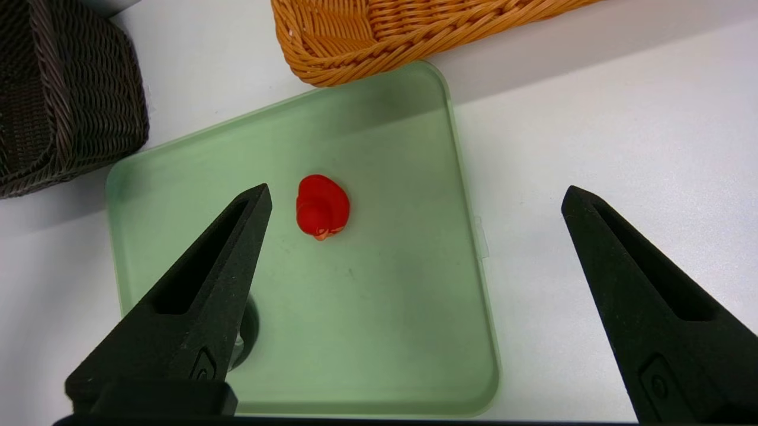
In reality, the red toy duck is 42mm wide.
